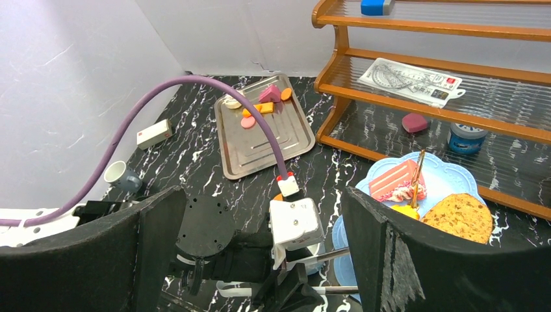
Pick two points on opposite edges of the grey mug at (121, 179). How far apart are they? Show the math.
Physical size ≈ 6.5 cm
Edges: (115, 187), (131, 170)
Size in the image = √((131 − 115)² + (187 − 170)²) = 23 px
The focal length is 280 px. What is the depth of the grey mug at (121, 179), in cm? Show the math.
Depth = focal length × physical size / size in the image = 280 × 6.5 / 23 = 79.1 cm
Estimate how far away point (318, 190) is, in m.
0.656
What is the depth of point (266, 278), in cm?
30.3
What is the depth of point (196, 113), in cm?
95.7
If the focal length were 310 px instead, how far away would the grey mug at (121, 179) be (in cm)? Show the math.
Depth = focal length × physical size / size in the image = 310 × 6.5 / 23 = 87.6 cm
